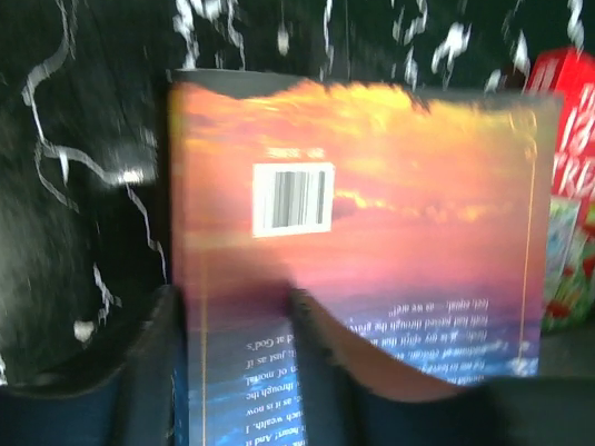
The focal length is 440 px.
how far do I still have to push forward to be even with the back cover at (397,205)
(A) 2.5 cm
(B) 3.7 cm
A
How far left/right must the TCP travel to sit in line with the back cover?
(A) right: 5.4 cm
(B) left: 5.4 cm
A
